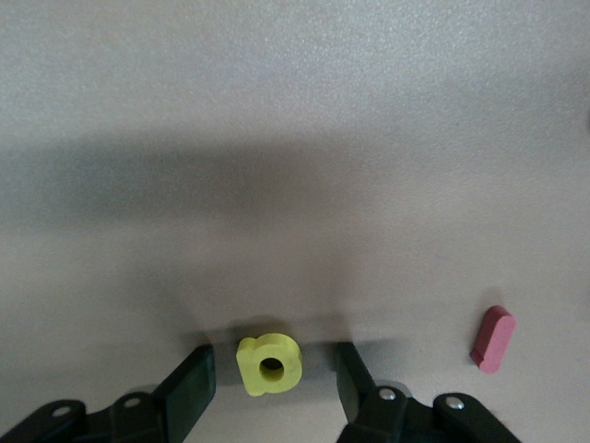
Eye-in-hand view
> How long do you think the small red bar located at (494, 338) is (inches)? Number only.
1.1
